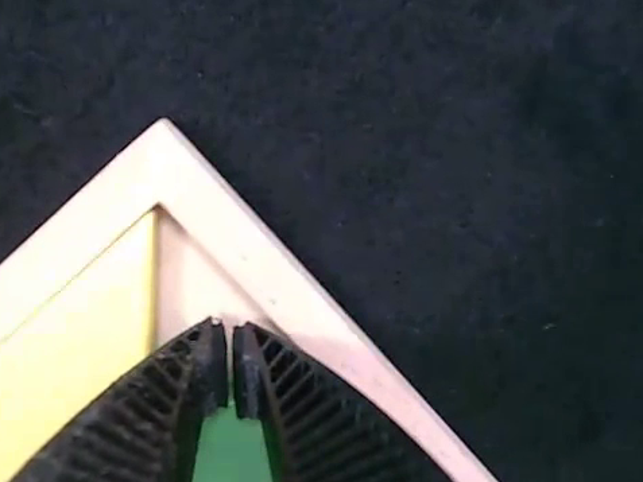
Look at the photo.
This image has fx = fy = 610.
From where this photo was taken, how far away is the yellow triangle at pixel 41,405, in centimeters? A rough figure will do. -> It's about 12 cm away.
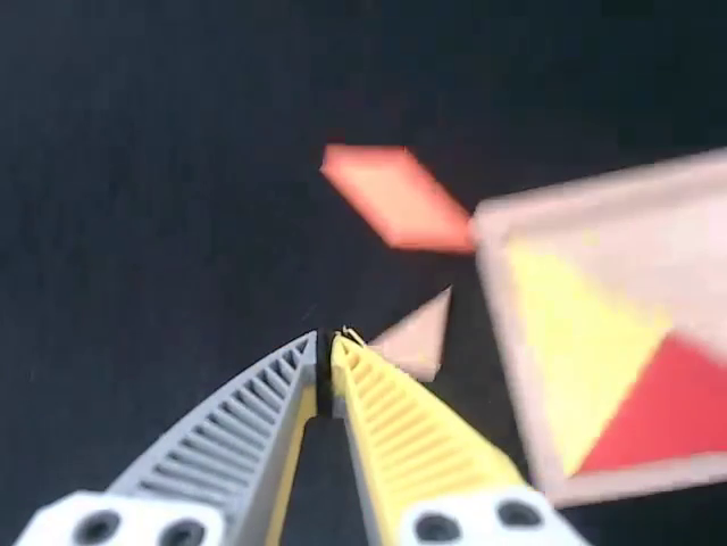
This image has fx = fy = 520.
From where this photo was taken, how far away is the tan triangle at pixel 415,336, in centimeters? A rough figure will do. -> It's about 20 cm away.
